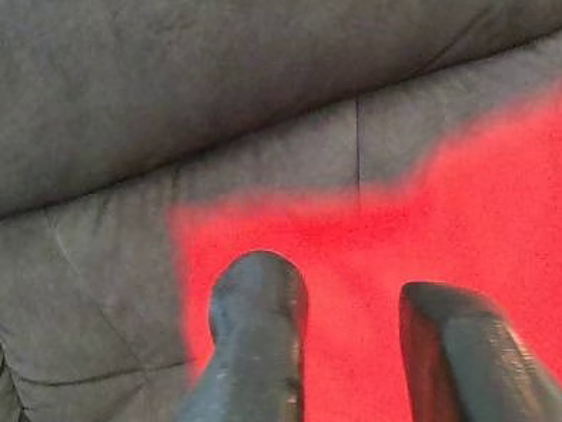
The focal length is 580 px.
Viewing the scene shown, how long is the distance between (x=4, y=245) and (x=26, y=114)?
14.1cm

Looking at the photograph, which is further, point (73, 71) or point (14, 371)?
point (14, 371)

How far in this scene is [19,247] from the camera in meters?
0.584

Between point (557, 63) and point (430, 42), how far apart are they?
13.2 cm

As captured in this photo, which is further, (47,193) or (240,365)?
(47,193)

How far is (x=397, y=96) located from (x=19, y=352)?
0.453 metres

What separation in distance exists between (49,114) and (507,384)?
1.736 feet

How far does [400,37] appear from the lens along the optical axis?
52.0 centimetres

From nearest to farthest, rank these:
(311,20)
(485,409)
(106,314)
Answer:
1. (485,409)
2. (311,20)
3. (106,314)

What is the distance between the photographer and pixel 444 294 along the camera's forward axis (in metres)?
0.082

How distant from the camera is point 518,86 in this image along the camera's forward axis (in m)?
0.544

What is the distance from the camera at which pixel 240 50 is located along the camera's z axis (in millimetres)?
510

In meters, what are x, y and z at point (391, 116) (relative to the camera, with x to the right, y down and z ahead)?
(0.103, -0.087, 0.546)

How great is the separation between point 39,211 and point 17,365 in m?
0.163

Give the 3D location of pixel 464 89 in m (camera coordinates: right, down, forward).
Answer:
(0.170, -0.112, 0.544)

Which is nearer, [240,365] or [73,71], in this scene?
[240,365]

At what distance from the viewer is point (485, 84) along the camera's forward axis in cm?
54.4

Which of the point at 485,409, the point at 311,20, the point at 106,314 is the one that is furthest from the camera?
the point at 106,314

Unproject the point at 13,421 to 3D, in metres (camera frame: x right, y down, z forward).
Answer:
(-0.282, 0.222, 0.610)

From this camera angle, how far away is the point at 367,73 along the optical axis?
53.2 cm

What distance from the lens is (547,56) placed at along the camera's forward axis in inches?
21.65

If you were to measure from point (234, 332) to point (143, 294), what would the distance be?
0.518 metres

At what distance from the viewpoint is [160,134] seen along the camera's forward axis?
0.540m
